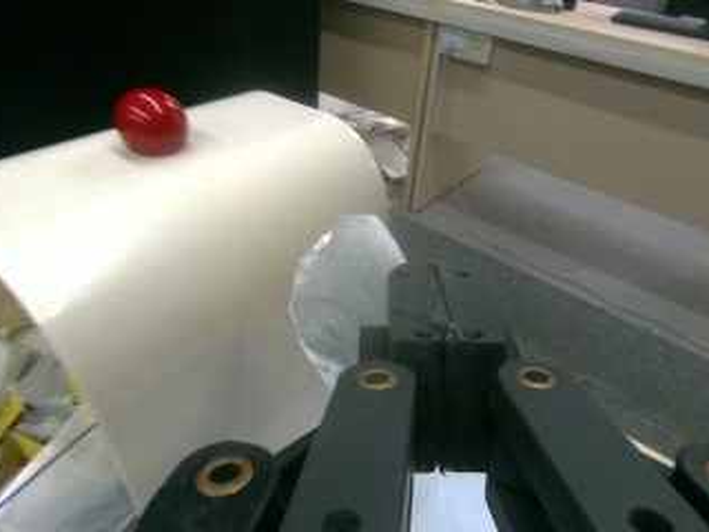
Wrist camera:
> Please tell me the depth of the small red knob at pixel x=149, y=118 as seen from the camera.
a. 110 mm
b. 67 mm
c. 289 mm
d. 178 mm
d.
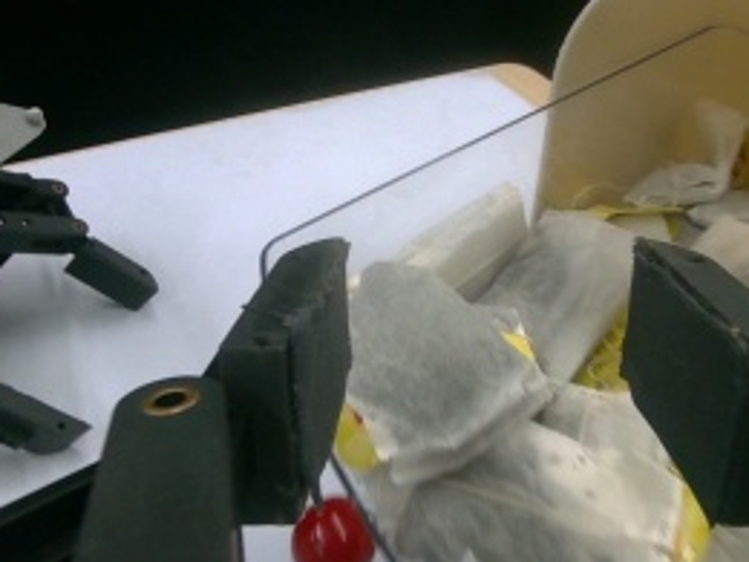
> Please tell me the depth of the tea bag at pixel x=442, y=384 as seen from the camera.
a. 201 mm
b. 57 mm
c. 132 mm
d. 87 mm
c.
